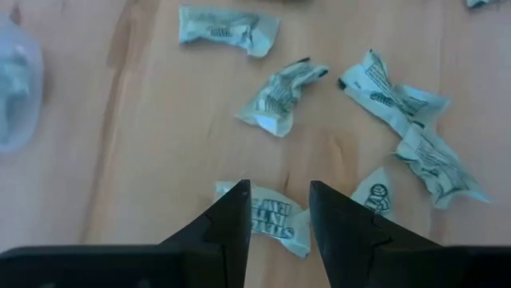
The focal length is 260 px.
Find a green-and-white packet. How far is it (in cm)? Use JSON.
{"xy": [242, 29], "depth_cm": 14.6}
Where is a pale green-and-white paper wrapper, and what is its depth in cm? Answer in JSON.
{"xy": [432, 159], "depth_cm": 13.7}
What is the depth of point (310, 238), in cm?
13.9
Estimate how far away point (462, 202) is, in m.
0.143
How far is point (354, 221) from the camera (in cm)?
7.0
